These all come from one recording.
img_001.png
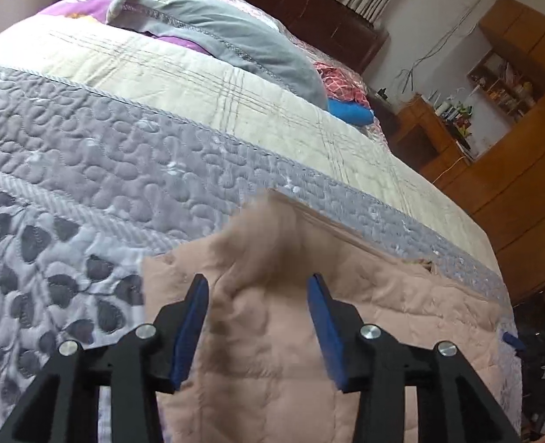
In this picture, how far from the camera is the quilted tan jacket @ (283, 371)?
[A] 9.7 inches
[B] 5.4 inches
[B] 5.4 inches
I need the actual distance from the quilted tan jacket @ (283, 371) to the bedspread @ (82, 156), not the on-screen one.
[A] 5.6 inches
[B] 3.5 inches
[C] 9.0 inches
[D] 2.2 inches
[C] 9.0 inches
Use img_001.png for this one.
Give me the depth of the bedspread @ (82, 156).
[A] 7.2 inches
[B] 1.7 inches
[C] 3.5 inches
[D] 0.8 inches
[A] 7.2 inches
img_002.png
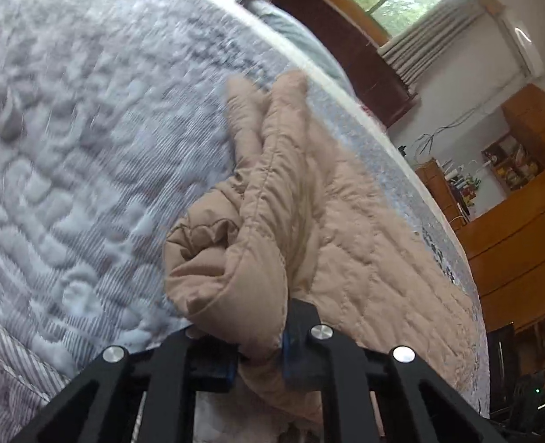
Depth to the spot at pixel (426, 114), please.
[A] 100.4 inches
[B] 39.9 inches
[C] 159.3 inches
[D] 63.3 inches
[A] 100.4 inches
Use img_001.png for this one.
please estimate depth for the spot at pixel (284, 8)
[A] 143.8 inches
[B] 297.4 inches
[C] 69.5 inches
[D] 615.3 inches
[C] 69.5 inches
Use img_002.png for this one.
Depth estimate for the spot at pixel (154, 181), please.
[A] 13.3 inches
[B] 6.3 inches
[B] 6.3 inches
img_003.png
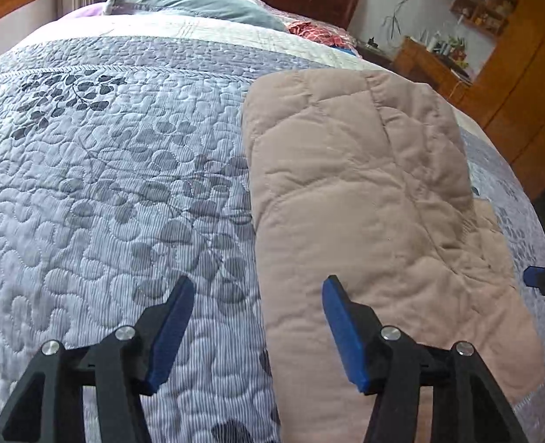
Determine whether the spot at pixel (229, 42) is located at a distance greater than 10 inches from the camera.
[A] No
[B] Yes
[B] Yes
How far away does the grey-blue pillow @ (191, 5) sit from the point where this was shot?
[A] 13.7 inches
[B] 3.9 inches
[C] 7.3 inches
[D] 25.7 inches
[D] 25.7 inches
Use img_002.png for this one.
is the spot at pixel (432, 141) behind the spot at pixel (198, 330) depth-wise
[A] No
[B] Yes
[B] Yes
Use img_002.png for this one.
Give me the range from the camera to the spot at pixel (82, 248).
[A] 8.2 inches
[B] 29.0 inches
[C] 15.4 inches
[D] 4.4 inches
[D] 4.4 inches
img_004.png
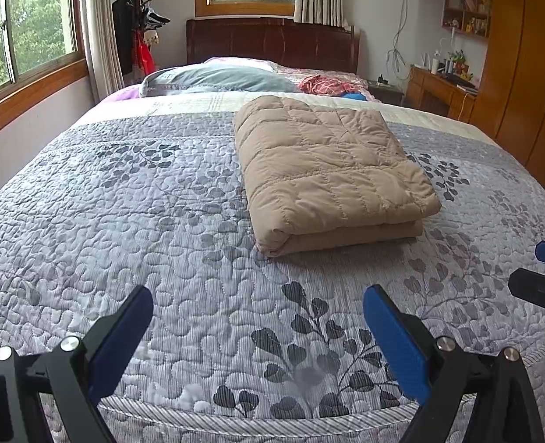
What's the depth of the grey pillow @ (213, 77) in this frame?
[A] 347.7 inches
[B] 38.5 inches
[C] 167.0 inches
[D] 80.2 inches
[B] 38.5 inches
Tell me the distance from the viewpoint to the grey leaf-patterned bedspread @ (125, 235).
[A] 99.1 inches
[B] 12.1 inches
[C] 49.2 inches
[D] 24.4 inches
[B] 12.1 inches
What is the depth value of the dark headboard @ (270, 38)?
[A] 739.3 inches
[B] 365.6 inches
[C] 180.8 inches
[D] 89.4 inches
[D] 89.4 inches
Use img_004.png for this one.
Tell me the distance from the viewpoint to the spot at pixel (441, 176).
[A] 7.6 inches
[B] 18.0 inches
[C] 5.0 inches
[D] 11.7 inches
[B] 18.0 inches
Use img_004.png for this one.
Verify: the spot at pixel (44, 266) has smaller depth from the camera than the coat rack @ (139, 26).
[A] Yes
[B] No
[A] Yes
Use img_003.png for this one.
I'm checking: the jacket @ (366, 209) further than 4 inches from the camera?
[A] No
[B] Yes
[B] Yes
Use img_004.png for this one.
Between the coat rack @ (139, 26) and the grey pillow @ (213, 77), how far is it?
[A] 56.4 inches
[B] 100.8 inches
[A] 56.4 inches
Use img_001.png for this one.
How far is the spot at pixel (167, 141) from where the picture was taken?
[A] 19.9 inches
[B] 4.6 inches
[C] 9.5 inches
[C] 9.5 inches
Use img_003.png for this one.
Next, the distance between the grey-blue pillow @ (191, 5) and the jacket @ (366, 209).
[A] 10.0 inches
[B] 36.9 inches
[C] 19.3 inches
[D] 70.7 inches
[B] 36.9 inches
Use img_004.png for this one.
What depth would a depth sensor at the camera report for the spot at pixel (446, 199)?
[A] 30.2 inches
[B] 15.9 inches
[B] 15.9 inches
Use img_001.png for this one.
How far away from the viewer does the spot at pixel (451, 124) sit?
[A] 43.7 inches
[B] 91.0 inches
[B] 91.0 inches
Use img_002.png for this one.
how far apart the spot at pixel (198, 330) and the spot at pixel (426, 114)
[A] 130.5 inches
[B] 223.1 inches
[A] 130.5 inches
